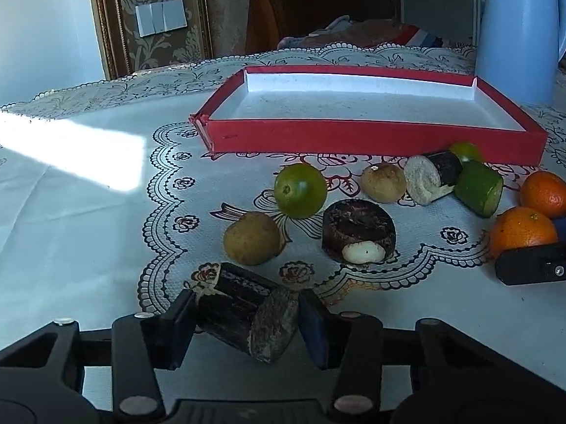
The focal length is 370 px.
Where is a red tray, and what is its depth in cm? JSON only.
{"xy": [265, 109], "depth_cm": 38.7}
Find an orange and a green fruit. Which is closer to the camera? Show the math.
Orange: pixel (518, 227), depth ≈ 15.2 cm
Green fruit: pixel (301, 186), depth ≈ 21.4 cm
Compare the depths: 15.2 < 21.4
Closer to the camera: orange
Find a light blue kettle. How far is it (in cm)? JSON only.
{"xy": [529, 10], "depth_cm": 34.6}
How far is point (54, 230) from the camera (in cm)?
23.4
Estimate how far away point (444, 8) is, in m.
2.81
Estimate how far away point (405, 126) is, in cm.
26.2
